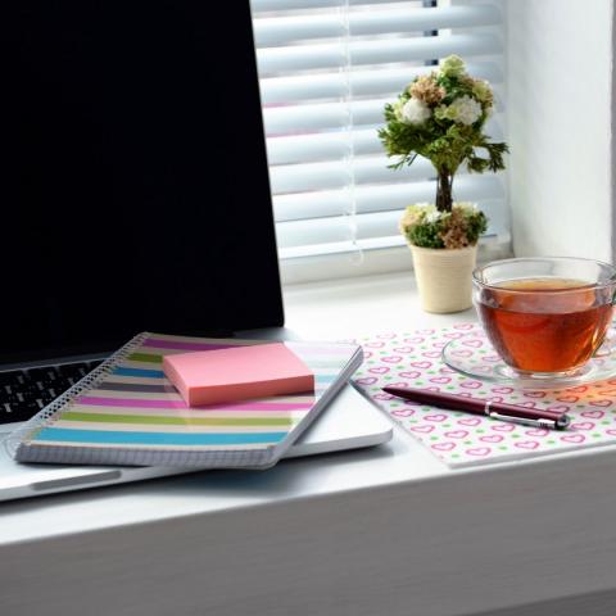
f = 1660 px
Query: Check the length of the striped notebook cover at column 164, row 417.
Result: 21.1 cm
Query: How wide is the flower pot at column 444, row 277 where the fingers would close on it?
Result: 4.9 cm
Query: Range to the striped notebook cover at column 164, row 417?
Result: 98.5 cm
Query: Give an estimate of the distance between the striped notebook cover at column 164, row 417 and the flower pot at column 444, row 277.
Result: 36.5 cm
